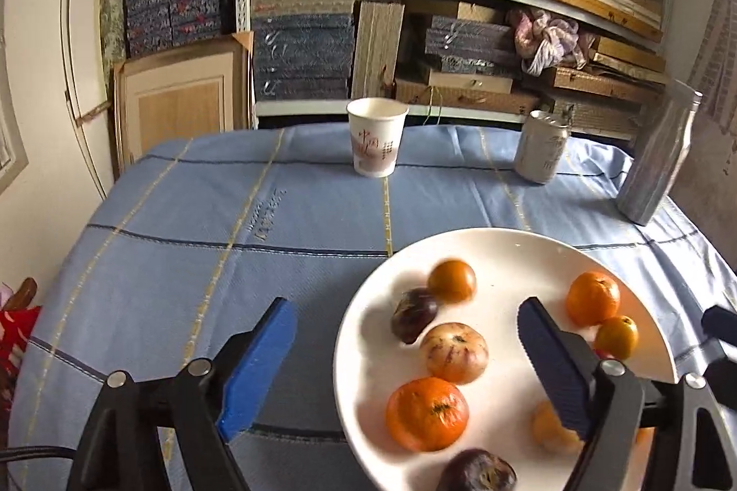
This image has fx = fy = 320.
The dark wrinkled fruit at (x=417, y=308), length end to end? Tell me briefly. Around 36 mm long.
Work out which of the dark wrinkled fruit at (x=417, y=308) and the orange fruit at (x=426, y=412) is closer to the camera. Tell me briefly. The orange fruit, it seems.
